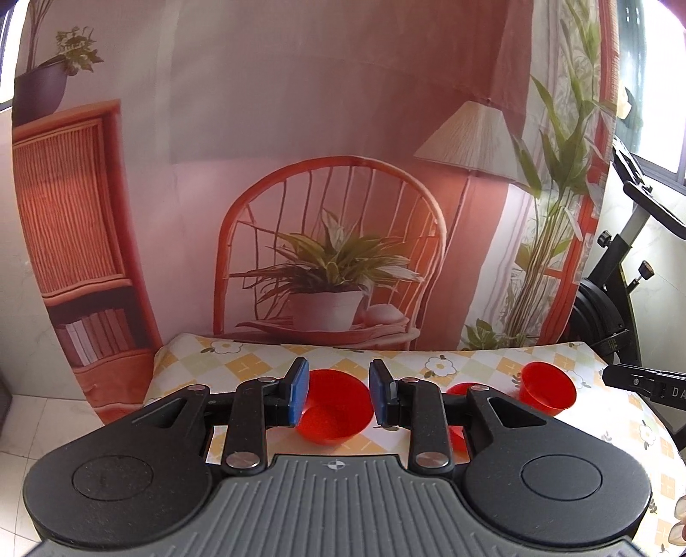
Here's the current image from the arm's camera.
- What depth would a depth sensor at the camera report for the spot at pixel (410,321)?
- Roughly 26.8 inches from the viewpoint.
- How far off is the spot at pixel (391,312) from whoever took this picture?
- 25.9 inches or so.
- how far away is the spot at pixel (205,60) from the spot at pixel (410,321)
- ~24.3 inches
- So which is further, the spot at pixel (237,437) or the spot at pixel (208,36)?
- The spot at pixel (208,36).
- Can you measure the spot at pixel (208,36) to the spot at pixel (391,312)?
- Around 23.4 inches, point to point.
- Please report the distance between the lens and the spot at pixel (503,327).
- Approximately 29.4 inches.
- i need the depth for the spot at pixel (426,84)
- The depth is 15.9 inches.
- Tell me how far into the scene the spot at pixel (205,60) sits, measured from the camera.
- The spot at pixel (205,60) sits about 12.3 inches away.
